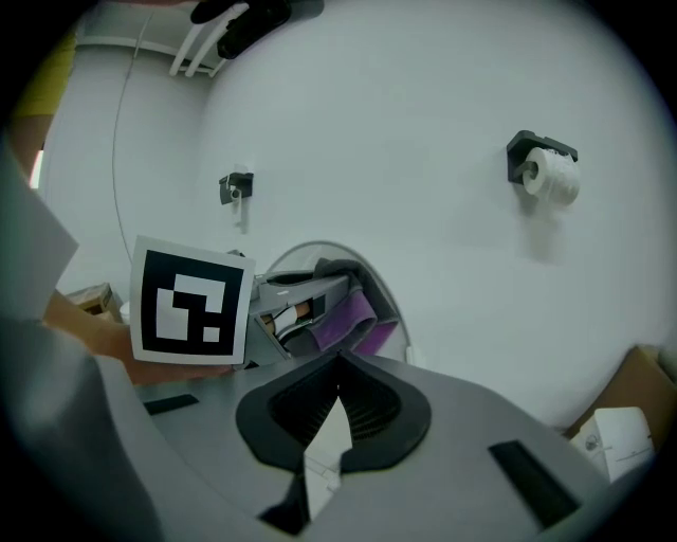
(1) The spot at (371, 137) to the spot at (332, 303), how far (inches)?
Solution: 18.8 in
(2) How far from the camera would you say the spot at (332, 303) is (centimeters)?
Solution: 16.5 cm
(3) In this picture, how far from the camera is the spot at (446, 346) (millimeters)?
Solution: 405 mm
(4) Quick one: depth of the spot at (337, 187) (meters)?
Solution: 0.459 m
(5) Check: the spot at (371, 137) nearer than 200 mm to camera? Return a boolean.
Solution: false
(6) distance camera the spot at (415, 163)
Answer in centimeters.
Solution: 34.3 cm
